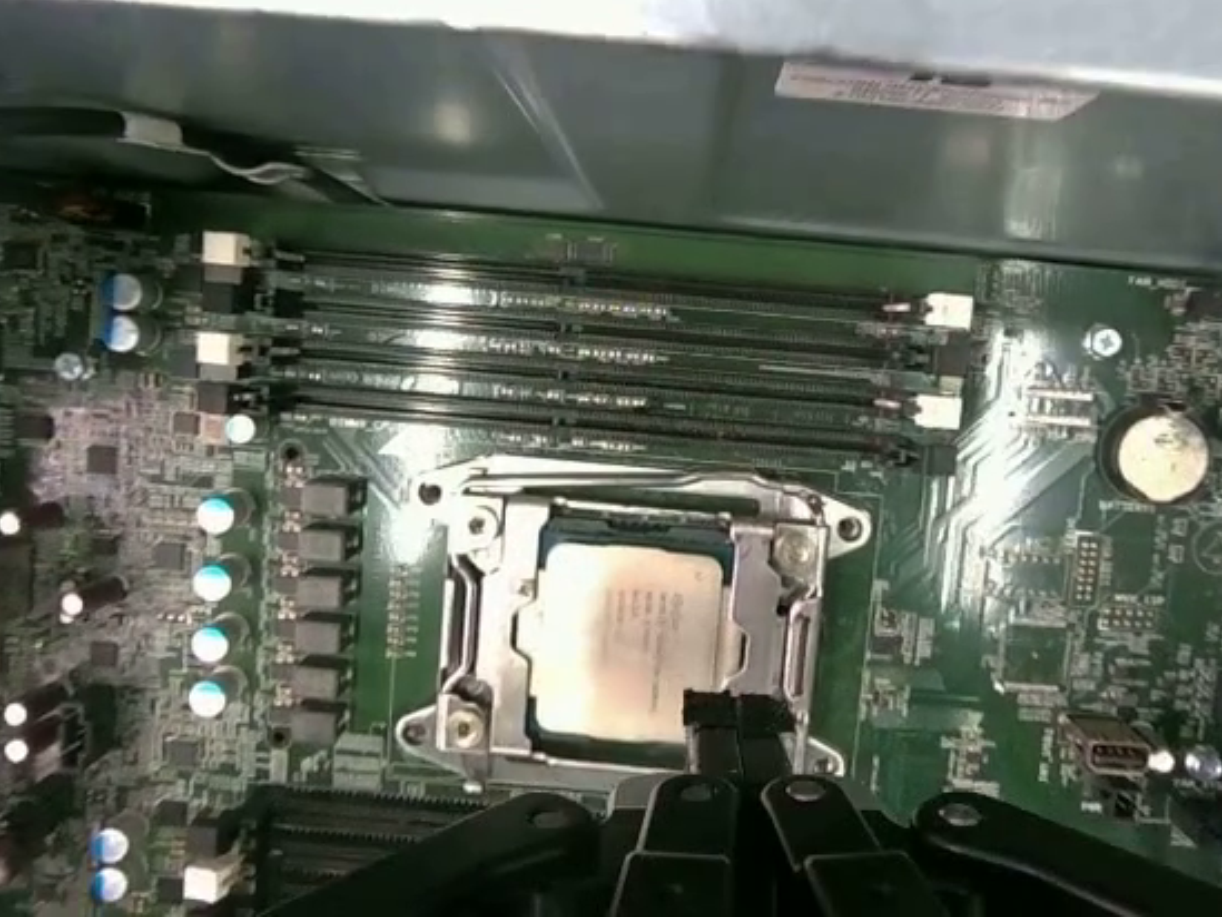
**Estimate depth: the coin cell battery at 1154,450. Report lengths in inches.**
7.6 in

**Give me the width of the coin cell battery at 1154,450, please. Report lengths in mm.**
24 mm

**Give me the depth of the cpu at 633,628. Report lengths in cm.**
19.4 cm

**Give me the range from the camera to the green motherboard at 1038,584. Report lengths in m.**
0.202 m

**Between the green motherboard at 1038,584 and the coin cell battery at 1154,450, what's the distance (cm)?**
3.9 cm

